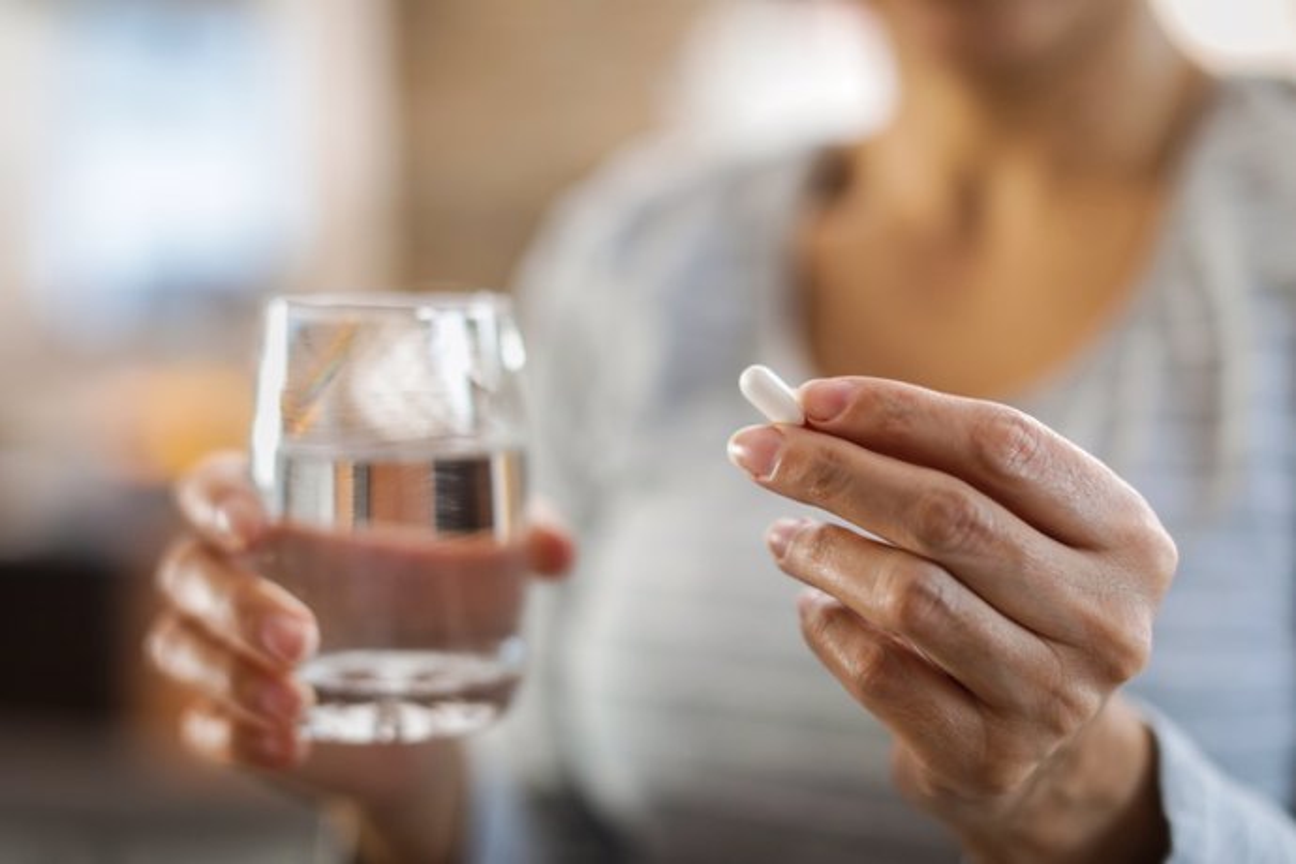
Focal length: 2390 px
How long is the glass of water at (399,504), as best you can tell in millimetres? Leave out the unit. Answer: 108
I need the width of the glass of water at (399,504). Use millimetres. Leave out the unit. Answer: 60
